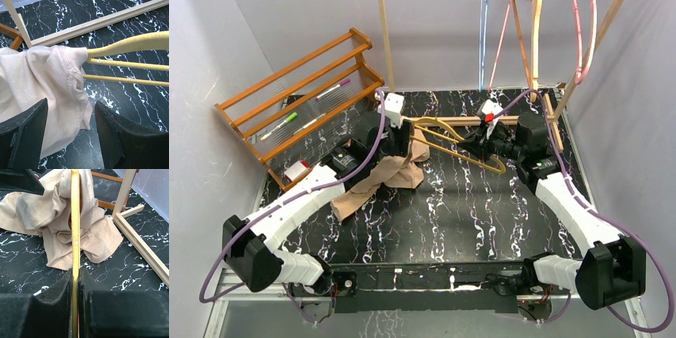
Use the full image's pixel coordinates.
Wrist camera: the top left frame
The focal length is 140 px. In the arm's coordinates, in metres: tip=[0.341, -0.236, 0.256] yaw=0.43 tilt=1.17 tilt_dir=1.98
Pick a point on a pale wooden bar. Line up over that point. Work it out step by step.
Pale wooden bar: at (103, 23)
Going straight down, the gripper lands at: (69, 109)
Offset right in the picture ≈ 0.107 m
Offset up in the picture ≈ 0.296 m
Picture right, in the arm's axes = (cos(yaw), sin(yaw)) = (cos(0.43), sin(0.43)) = (0.909, 0.417)
Picture up, in the arm's axes = (-sin(yaw), cos(yaw)) = (-0.417, 0.909)
Move = offset right × picture right + offset up × picture up = 0.107 × (0.909, 0.417) + 0.296 × (-0.417, 0.909) = (-0.026, 0.314) m
Target = tip + move = (0.341, -0.236) + (-0.026, 0.314) = (0.315, 0.078) m
Distance to move = √((-0.026)² + 0.314²) = 0.315 m
Lined up before moving (within 0.02 m)? 0.315 ≥ 0.02, so no
